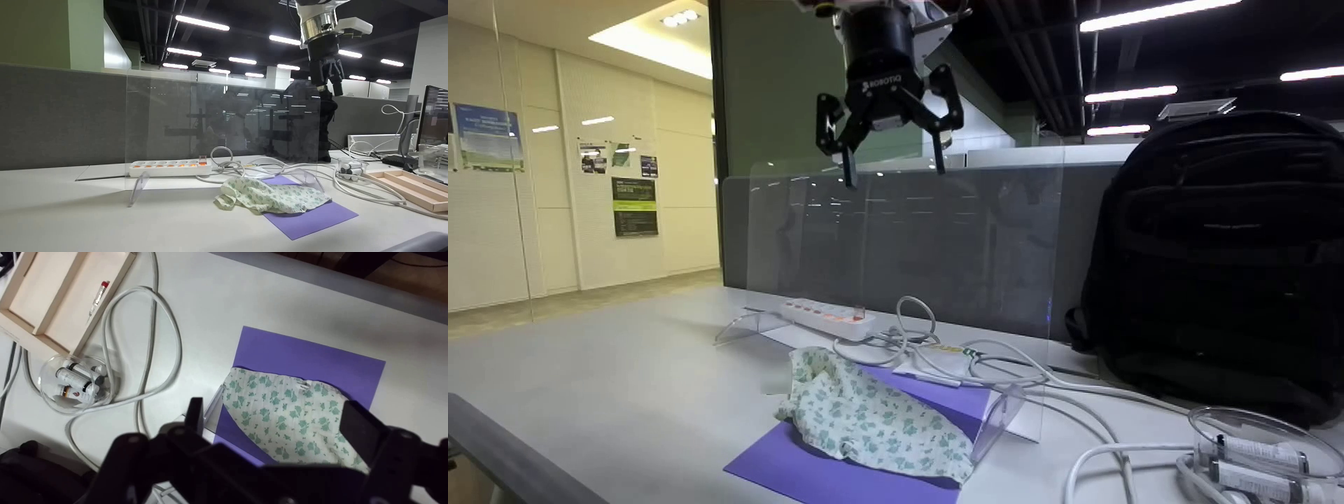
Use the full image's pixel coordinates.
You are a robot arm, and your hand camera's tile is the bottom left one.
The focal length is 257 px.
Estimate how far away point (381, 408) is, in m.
0.458
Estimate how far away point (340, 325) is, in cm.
45.4
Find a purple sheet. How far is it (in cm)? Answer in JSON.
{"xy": [308, 353], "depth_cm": 46.8}
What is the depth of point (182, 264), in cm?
49.0
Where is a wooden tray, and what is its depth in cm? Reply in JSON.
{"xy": [59, 298], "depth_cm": 52.7}
